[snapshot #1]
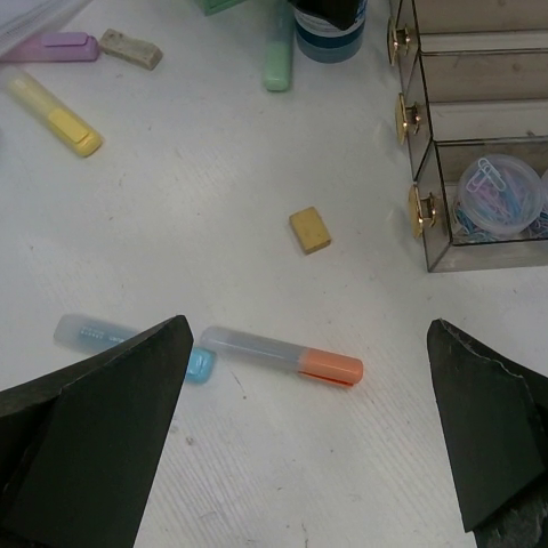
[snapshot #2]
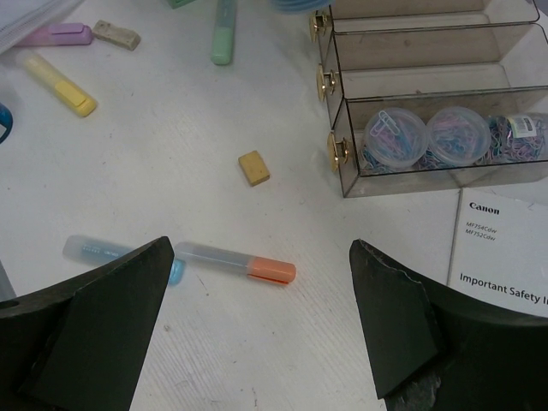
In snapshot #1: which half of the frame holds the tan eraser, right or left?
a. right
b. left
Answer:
b. left
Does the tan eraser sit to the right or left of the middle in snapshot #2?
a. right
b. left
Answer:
b. left
